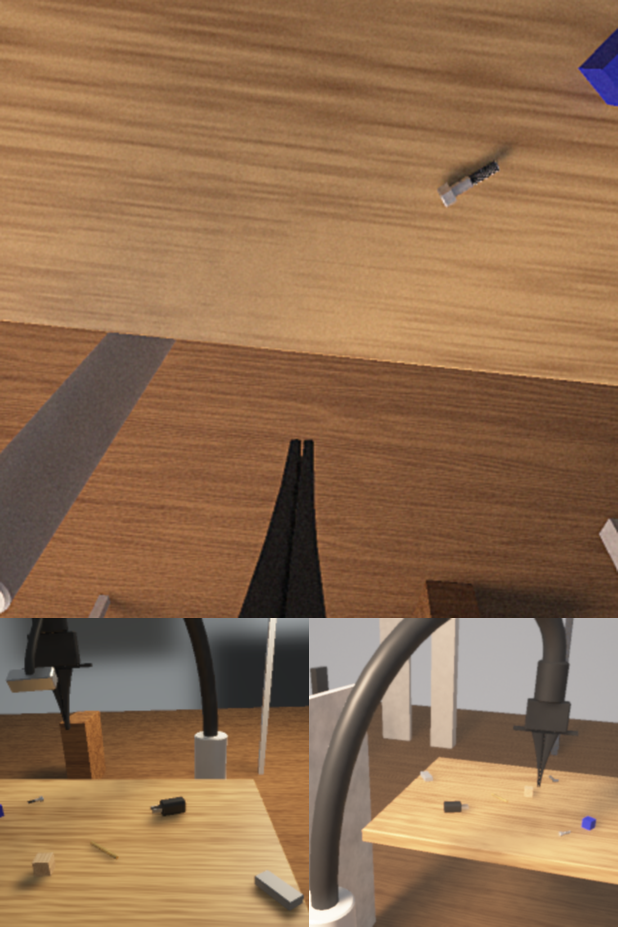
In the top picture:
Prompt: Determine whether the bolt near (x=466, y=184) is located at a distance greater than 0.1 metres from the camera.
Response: Yes

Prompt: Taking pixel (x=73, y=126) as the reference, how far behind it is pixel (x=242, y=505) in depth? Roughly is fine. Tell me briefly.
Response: How much farther pixel (x=242, y=505) is than pixel (x=73, y=126) from the camera: 1.26 metres.

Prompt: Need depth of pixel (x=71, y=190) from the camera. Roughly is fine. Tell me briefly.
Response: The camera sees pixel (x=71, y=190) at a depth of 0.23 metres.

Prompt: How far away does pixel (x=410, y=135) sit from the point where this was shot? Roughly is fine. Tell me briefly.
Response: Pixel (x=410, y=135) has a depth from the camera of 0.20 metres.

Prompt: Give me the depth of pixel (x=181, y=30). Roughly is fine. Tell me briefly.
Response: The range from the camera to pixel (x=181, y=30) is 0.19 metres.

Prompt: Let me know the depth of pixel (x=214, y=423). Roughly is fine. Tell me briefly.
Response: The distance from the camera to pixel (x=214, y=423) is 1.31 metres.

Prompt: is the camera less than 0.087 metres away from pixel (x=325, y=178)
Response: No

